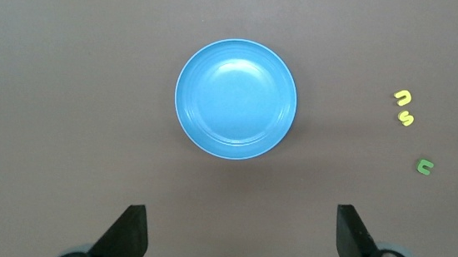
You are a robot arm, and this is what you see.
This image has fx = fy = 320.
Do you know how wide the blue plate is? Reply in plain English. About 7.8 in across.
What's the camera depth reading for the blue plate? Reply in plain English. The depth is 21.4 in.
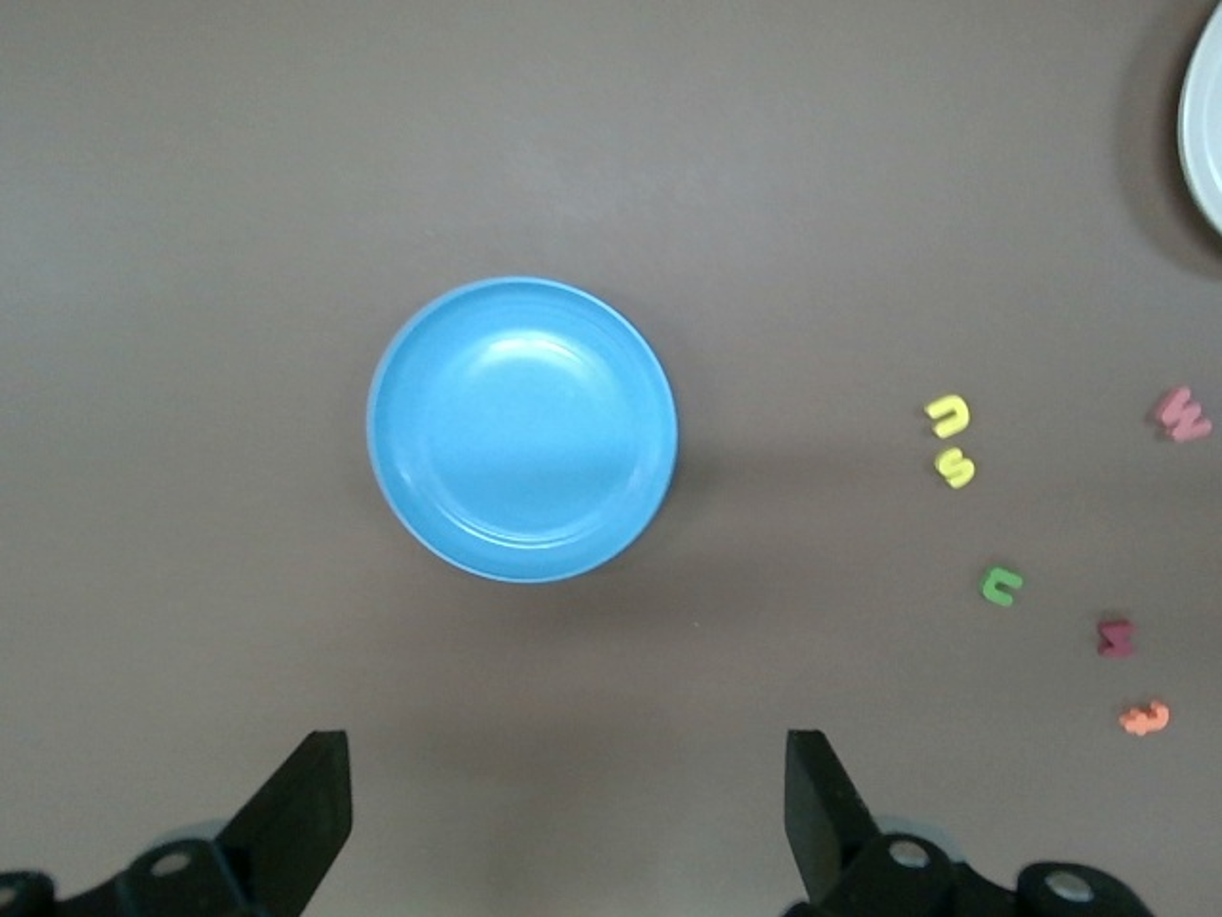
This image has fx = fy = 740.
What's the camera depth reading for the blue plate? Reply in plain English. The depth is 19.4 in.
